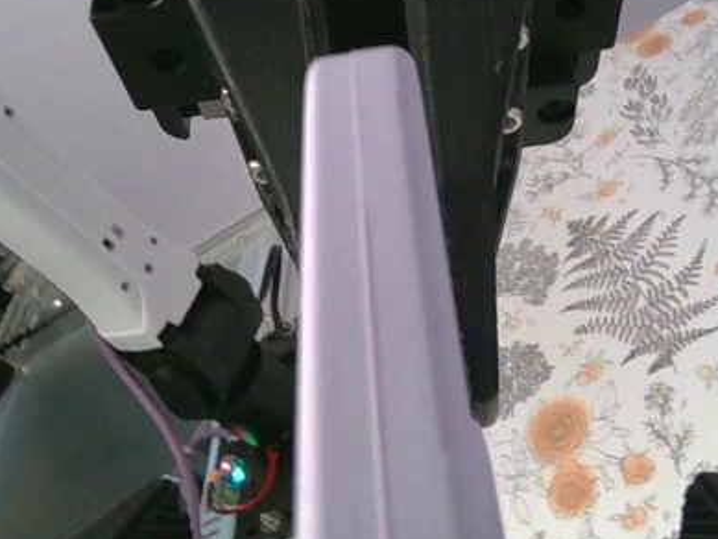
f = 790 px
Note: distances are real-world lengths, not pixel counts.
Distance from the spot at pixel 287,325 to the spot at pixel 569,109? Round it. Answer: Looks like 53 centimetres.
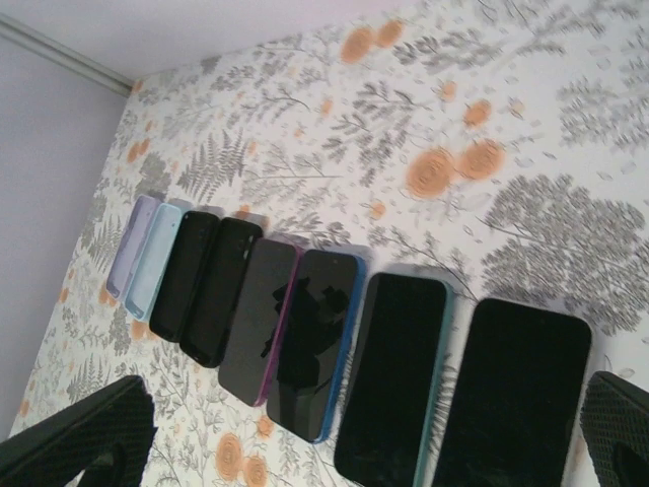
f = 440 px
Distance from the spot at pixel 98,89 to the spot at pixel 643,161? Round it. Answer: Looks like 93 centimetres.
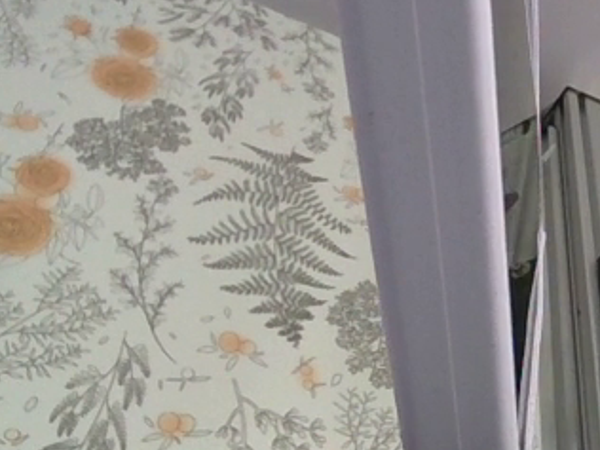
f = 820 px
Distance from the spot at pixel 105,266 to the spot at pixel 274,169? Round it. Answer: Looks like 14 centimetres.
